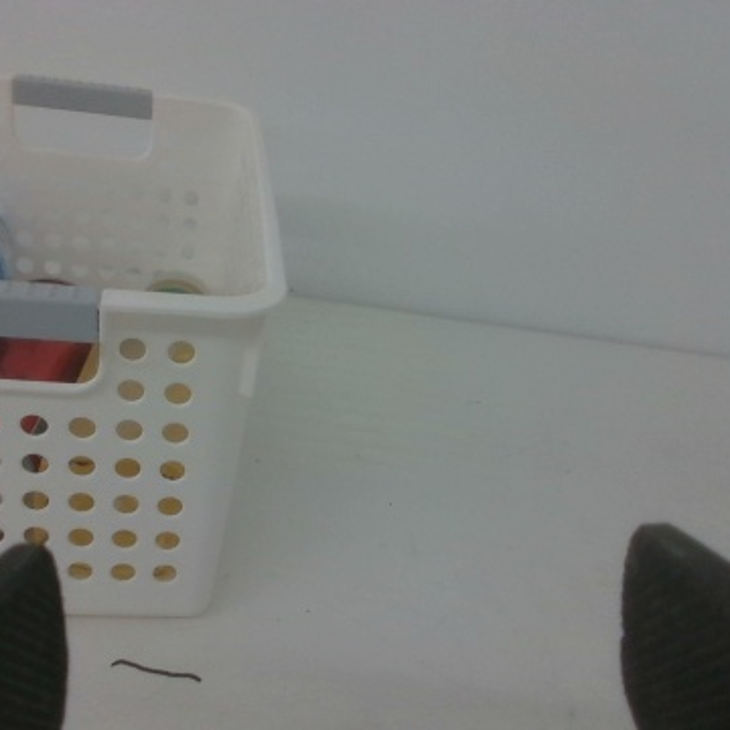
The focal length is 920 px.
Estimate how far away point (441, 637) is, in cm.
37.1
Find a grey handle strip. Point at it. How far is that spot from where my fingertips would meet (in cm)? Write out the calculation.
Where the fingertips would meet: pixel (353, 590), depth: about 11.9 cm
Grey handle strip: pixel (82, 96), depth: about 48.9 cm
Forward = object depth - fingertip depth = 48.9 - 11.9 = 37.0 cm
Right of the fingertips: about -13.2 cm
Down from the fingertips: about -17.4 cm
Distance = sqrt(forward^2 + right^2 + down^2) = sqrt(37.0^2 + (-13.2)^2 + (-17.4)^2) = 43.0 cm
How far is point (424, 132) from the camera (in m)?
0.585
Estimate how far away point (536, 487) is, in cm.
47.2
